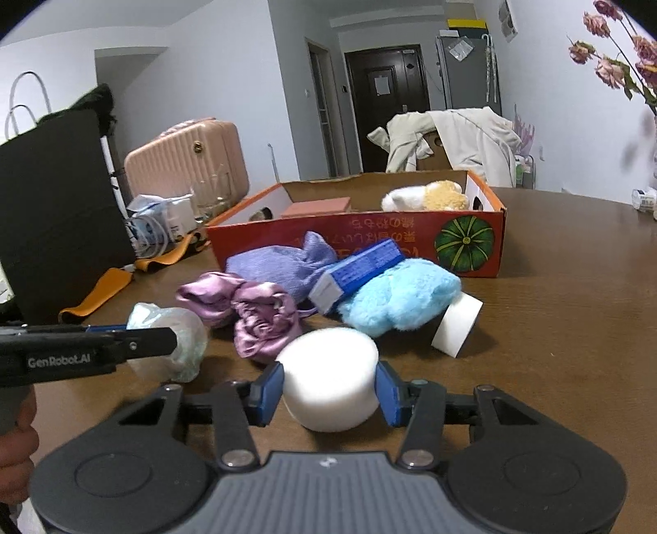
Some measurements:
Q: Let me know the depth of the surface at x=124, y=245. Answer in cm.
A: Depth: 45.7 cm.
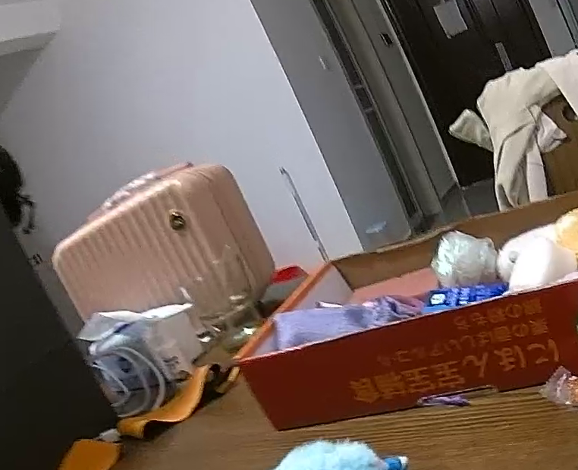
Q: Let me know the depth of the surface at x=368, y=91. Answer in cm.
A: Depth: 399.2 cm.
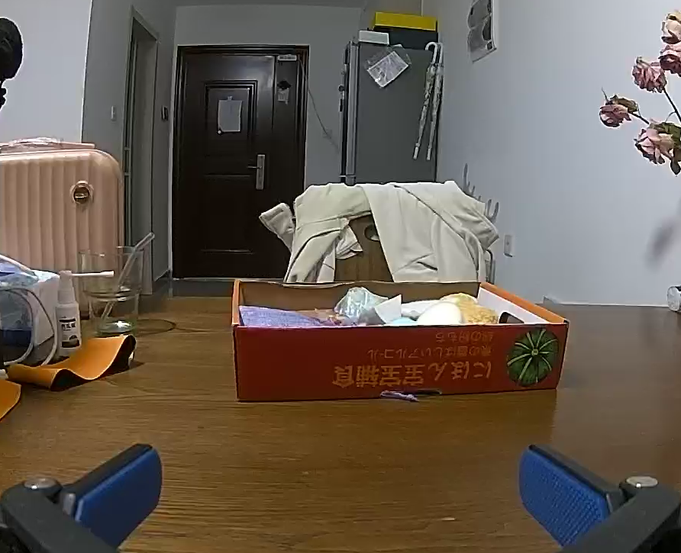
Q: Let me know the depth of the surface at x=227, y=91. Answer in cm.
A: Depth: 480.1 cm.
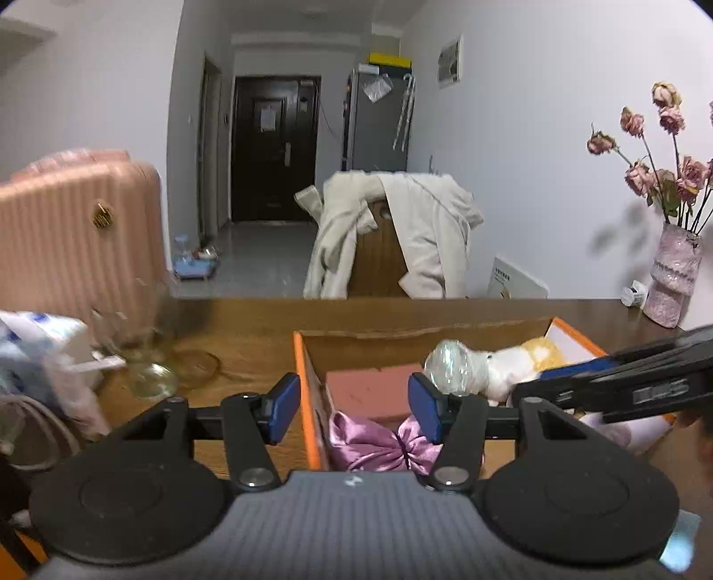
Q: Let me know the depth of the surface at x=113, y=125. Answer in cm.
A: Depth: 179.2 cm.
